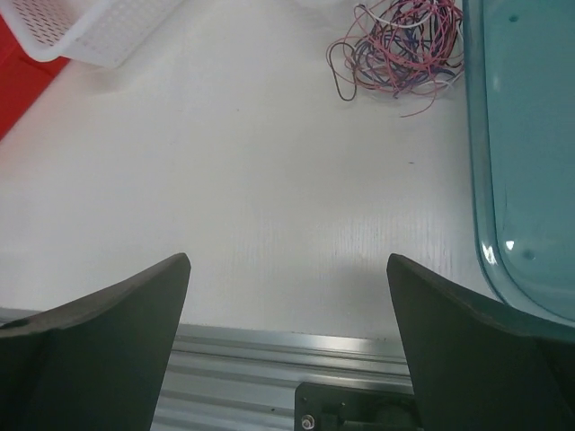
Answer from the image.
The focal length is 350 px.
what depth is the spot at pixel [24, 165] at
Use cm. 52.4 centimetres
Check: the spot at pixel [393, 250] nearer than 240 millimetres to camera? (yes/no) no
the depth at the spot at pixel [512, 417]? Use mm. 69 millimetres
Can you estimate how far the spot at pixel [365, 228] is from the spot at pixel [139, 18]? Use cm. 37.9 centimetres
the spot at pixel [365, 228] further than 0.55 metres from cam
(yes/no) no
